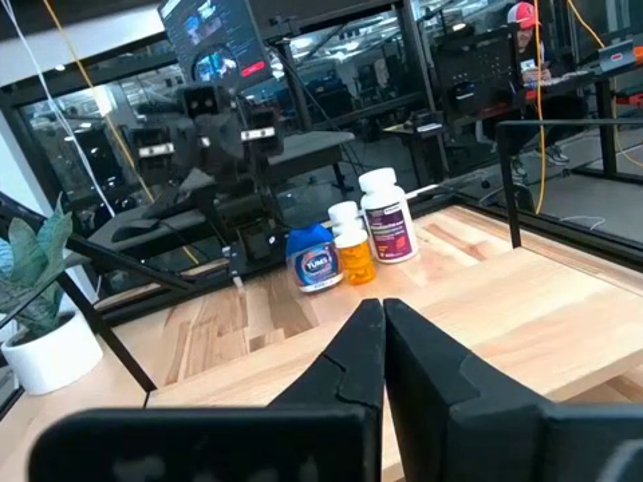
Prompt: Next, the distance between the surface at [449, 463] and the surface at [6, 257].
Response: Roughly 2.1 feet.

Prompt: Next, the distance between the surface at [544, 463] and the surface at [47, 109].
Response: Roughly 12.9 feet.

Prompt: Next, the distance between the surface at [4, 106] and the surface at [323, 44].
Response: Roughly 7.7 feet.

